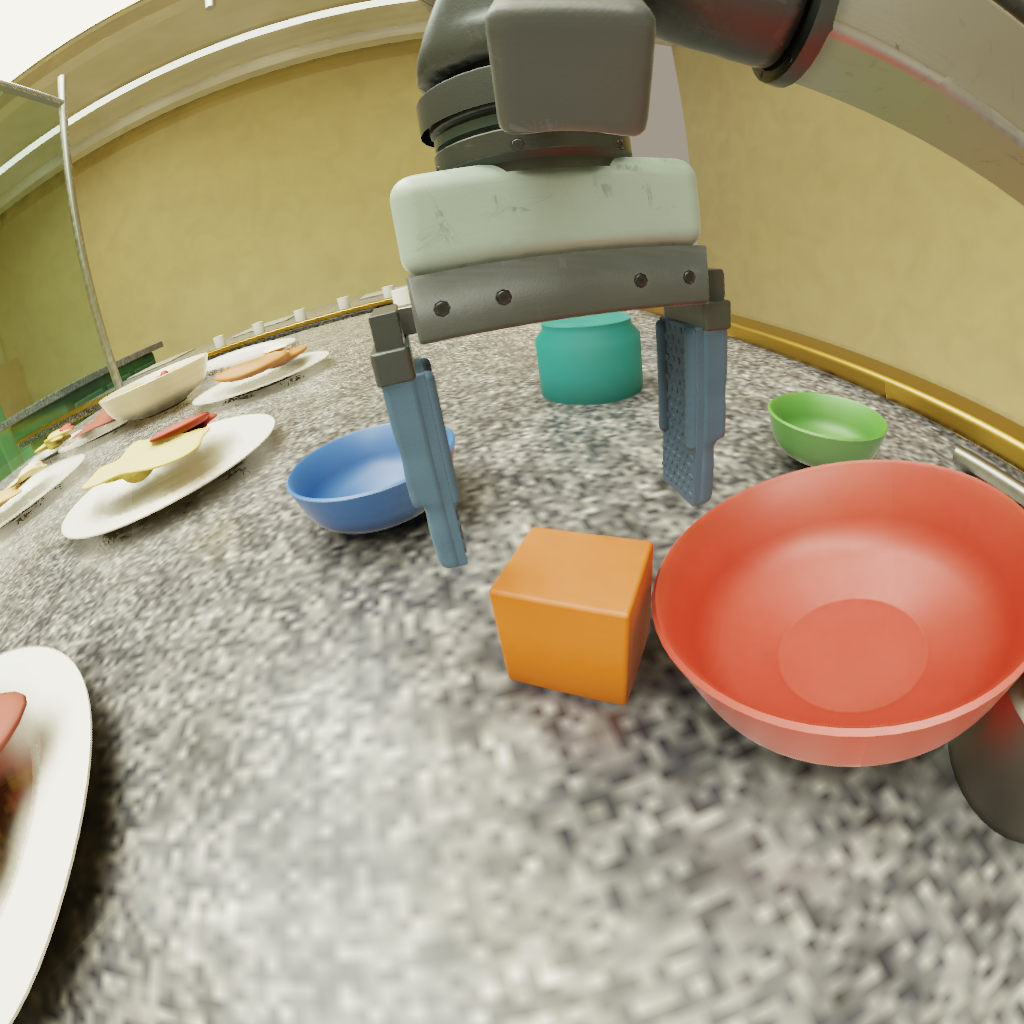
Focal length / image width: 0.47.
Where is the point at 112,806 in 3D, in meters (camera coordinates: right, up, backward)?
(-0.217, -0.160, -0.164)

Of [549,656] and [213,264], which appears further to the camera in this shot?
[213,264]

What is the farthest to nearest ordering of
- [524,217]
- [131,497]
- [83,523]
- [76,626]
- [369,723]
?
[131,497] > [83,523] > [76,626] > [369,723] > [524,217]

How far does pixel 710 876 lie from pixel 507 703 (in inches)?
4.79

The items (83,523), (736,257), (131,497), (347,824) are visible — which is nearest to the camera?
(347,824)

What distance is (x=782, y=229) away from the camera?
4.20 meters

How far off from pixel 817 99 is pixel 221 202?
6.62 metres

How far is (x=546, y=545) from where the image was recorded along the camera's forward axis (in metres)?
0.22

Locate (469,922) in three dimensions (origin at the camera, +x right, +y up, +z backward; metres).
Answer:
(-0.015, -0.147, -0.129)

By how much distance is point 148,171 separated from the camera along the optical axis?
12.131ft

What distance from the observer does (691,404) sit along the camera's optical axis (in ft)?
0.56

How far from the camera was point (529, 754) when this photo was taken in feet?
0.63

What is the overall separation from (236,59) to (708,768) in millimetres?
6409

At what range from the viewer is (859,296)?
3521 mm

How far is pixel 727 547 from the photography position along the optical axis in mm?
241

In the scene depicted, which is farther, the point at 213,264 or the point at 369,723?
the point at 213,264

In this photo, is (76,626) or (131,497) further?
(131,497)

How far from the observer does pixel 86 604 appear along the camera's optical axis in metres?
0.33

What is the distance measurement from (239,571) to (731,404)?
0.52m

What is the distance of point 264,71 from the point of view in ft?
10.74

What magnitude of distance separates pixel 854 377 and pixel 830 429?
0.22 meters

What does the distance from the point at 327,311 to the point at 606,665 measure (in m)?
3.79

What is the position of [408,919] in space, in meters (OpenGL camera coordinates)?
(-0.038, -0.150, -0.131)
